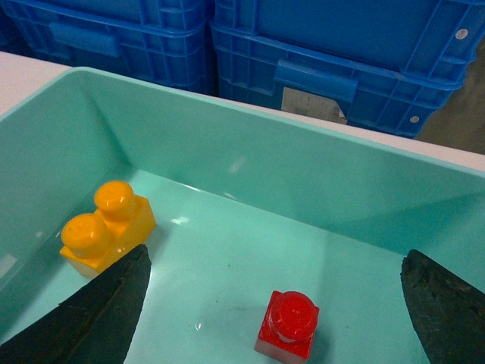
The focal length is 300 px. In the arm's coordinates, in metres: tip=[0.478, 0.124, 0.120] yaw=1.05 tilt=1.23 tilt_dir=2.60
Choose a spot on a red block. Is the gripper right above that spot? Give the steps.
Red block: at (288, 324)
Going straight down, the gripper lands at: (256, 339)
Gap right in the image ≈ 0.016 m
Gap up in the image ≈ 0.002 m
Image right, in the arm's axes = (cos(yaw), sin(yaw)) = (cos(1.05), sin(1.05)) = (0.498, 0.867)
Image up, in the arm's axes = (-sin(yaw), cos(yaw)) = (-0.867, 0.498)
Move = gap right × image right + gap up × image up = 0.016 × (0.498, 0.867) + 0.002 × (-0.867, 0.498) = (0.006, 0.015) m
Goal = tip + move = (0.478, 0.124) + (0.006, 0.015) = (0.484, 0.139) m
Length of the move = √(0.006² + 0.015²) = 0.016 m
Lined up (within 0.02 m)? 0.016 < 0.02, so yes
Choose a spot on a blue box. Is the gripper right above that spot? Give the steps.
Blue box: at (305, 43)
Going straight down, the gripper lands at: (256, 339)
Gap right in the image ≈ 0.058 m
Gap up in the image ≈ 0.327 m
Image right, in the arm's axes = (cos(yaw), sin(yaw)) = (cos(1.05), sin(1.05)) = (0.498, 0.867)
Image up, in the arm's axes = (-sin(yaw), cos(yaw)) = (-0.867, 0.498)
Move = gap right × image right + gap up × image up = 0.058 × (0.498, 0.867) + 0.327 × (-0.867, 0.498) = (-0.255, 0.213) m
Goal = tip + move = (0.478, 0.124) + (-0.255, 0.213) = (0.223, 0.337) m
Length of the move = √((-0.255)² + 0.213²) = 0.332 m
Lined up (within 0.02 m)? 0.332 ≥ 0.02, so no
